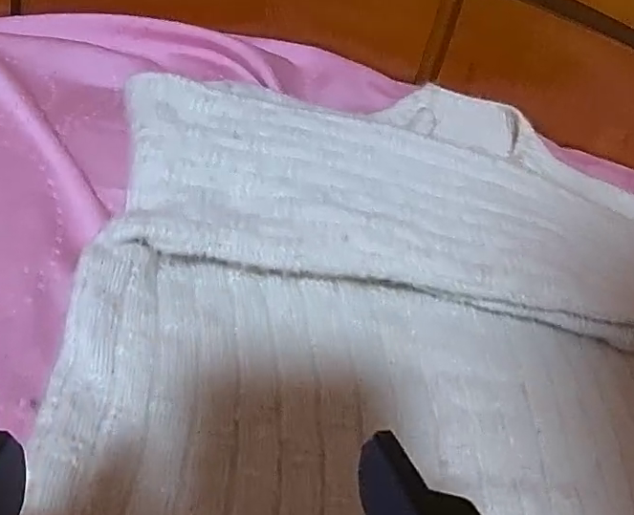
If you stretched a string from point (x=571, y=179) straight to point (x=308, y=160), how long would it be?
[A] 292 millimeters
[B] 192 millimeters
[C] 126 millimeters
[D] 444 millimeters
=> B
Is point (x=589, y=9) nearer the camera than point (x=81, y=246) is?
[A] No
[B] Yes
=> A
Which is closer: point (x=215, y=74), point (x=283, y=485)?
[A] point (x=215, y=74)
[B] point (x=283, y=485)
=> B
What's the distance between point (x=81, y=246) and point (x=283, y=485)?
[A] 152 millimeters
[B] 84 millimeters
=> A
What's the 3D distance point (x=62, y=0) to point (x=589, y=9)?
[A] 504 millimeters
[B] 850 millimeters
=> A
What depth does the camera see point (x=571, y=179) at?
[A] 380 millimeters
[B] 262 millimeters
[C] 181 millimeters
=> A
